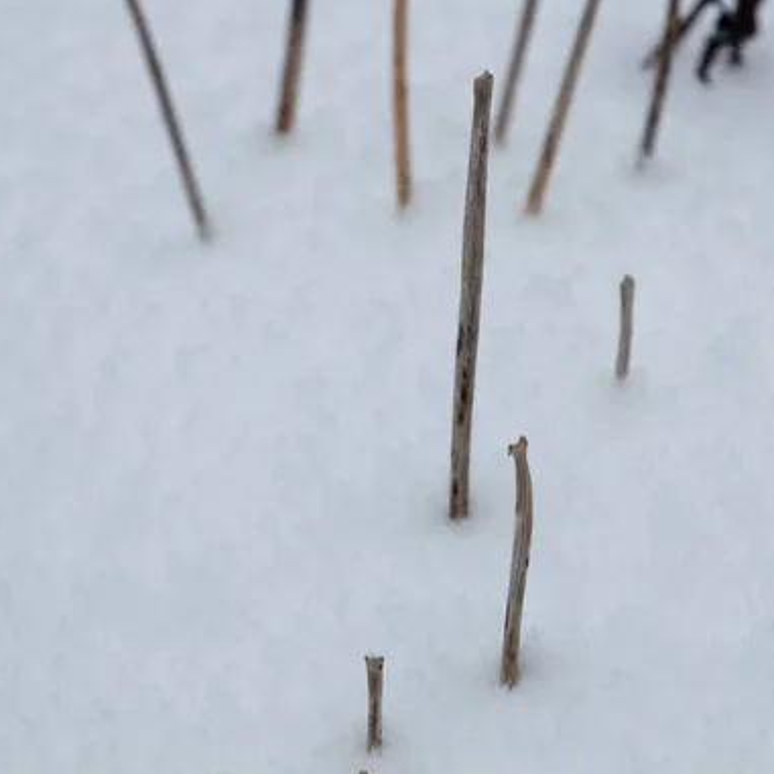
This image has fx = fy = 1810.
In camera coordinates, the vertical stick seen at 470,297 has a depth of 61.0 cm.
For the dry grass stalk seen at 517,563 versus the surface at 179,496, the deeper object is the surface at 179,496.
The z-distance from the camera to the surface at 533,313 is 75.2 cm.
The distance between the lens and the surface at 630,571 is 64.9 cm.
